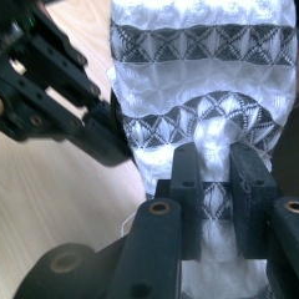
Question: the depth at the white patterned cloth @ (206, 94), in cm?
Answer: Its depth is about 9.7 cm.

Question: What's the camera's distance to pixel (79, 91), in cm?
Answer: Close to 18.6 cm.

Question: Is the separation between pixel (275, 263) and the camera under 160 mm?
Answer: yes

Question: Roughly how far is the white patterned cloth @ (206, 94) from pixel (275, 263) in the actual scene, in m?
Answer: Around 0.060 m, point to point.

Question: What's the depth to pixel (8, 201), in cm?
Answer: About 26.7 cm.

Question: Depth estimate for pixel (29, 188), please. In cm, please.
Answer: The camera is 27.1 cm from pixel (29, 188).

